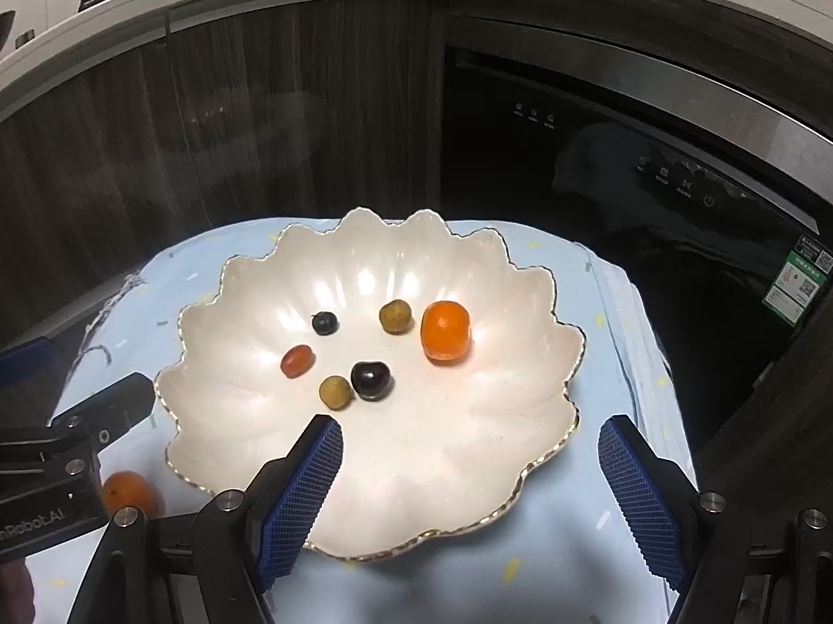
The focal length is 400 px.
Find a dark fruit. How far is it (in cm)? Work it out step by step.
Pixel: (369, 377)
Edge pixels: (350, 381), (391, 381)
Span in pixels = 391 − 350 = 41 px
Physical span ≈ 2.9 cm
Distance from the camera = focal length × physical span ÷ span in pixels = 400 × 2.9 ÷ 41 = 28.3 cm
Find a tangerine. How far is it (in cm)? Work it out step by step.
Pixel: (445, 322)
Edge pixels: (445, 301), (445, 362)
Span in pixels = 362 − 301 = 61 px
Physical span ≈ 4.4 cm
Distance from the camera = focal length × physical span ÷ span in pixels = 400 × 4.4 ÷ 61 = 28.9 cm
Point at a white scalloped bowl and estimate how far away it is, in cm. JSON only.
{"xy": [441, 456], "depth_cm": 24.8}
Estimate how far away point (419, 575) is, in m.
0.20
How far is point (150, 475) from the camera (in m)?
0.21
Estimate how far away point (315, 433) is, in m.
0.10
